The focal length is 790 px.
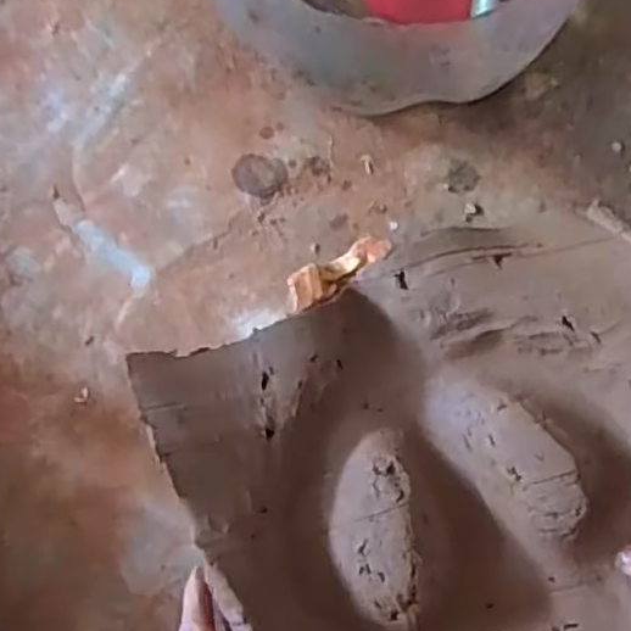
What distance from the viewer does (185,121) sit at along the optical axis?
540 millimetres

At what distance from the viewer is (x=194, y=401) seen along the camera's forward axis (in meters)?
0.419

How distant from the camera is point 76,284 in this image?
0.520 m

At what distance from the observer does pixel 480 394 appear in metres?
0.440

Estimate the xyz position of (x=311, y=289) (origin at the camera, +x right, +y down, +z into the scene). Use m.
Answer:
(-0.002, -0.014, 0.461)

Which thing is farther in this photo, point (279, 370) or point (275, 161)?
point (275, 161)

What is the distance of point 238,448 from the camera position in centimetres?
42.4

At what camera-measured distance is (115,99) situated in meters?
0.544

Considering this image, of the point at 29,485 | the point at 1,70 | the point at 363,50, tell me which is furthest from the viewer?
the point at 1,70

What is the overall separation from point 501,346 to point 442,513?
102 millimetres

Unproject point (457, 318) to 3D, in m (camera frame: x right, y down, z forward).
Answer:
(0.080, 0.002, 0.446)

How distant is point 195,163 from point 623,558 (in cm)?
35.9

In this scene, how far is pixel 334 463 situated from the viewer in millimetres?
448

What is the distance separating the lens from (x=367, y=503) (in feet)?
1.364

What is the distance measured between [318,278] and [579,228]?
6.30 inches

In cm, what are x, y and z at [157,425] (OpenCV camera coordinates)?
(-8.1, 5.8, 41.1)

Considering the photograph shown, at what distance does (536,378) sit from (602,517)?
3.46 inches

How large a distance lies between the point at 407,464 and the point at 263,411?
0.085 metres

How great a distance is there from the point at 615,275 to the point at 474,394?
104 mm

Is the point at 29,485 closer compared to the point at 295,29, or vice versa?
the point at 295,29

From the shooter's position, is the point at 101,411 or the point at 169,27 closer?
the point at 101,411

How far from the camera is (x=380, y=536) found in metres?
0.410

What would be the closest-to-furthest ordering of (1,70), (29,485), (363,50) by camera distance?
(363,50), (29,485), (1,70)
